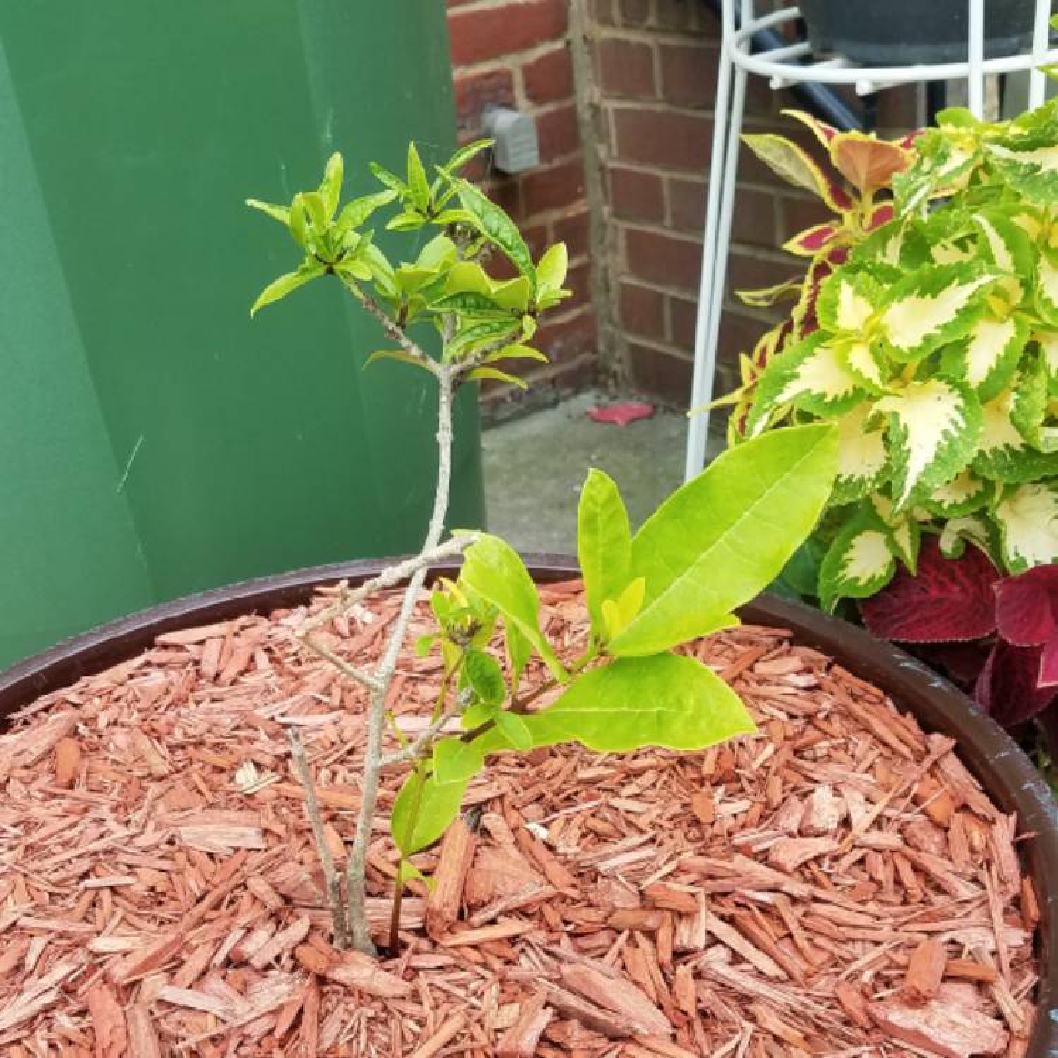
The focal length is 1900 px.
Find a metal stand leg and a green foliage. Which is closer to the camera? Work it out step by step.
Metal stand leg: at (714, 256), depth ≈ 166.6 cm
Green foliage: at (433, 270), depth ≈ 91.4 cm
Compare the depths: 91.4 < 166.6
Closer to the camera: green foliage
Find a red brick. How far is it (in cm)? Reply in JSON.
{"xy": [663, 138], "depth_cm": 232.4}
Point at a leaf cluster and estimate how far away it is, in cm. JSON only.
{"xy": [624, 624], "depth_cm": 87.9}
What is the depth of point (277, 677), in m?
1.210
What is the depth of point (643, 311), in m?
2.524
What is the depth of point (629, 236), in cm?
249.0
